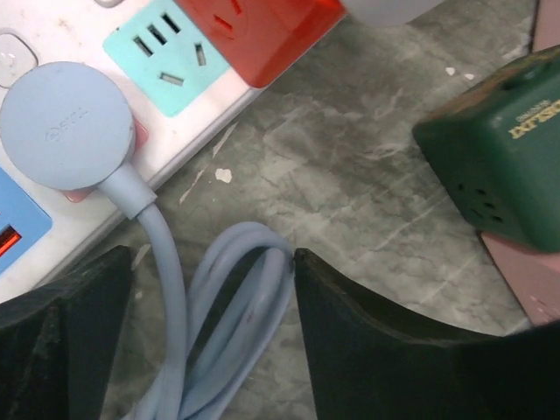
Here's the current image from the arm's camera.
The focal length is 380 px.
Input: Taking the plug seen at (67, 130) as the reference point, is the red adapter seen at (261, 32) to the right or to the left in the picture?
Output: right
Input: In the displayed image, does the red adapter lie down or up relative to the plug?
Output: up
